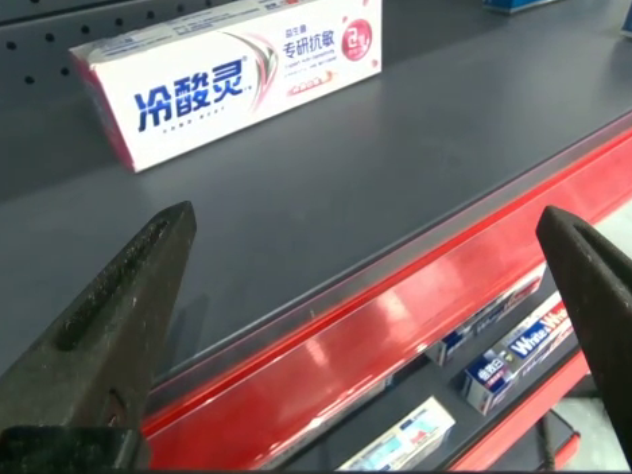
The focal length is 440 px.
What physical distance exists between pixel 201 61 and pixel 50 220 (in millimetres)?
112

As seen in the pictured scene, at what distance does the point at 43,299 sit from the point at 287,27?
0.634 feet

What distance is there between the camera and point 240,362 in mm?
162

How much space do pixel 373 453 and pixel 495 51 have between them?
1.372ft

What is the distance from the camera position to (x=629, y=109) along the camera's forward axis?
0.256m

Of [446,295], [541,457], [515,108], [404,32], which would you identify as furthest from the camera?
[541,457]

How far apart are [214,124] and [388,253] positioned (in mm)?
135

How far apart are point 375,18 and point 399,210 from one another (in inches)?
6.45

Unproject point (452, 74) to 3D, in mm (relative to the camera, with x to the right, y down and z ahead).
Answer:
(97, -116, 312)

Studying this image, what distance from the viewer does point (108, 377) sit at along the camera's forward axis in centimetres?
8.0

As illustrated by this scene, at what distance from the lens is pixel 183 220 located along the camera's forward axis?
0.125 meters

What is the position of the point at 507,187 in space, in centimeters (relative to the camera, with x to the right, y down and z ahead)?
(9.7, -2.5, 21.9)

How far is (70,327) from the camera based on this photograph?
85 millimetres

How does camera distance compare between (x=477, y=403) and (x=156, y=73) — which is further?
(x=477, y=403)

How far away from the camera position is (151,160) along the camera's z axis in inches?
9.68

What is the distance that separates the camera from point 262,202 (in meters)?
0.221

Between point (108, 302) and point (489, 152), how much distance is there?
0.686 feet

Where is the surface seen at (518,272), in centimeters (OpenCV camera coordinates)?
(10.3, 1.8, 22.1)

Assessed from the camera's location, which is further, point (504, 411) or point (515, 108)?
point (504, 411)

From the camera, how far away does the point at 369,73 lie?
318 mm

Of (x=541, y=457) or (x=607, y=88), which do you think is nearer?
(x=607, y=88)

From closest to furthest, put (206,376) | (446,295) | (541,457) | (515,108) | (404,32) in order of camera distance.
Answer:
(206,376)
(446,295)
(515,108)
(404,32)
(541,457)

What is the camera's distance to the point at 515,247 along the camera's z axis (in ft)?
0.717
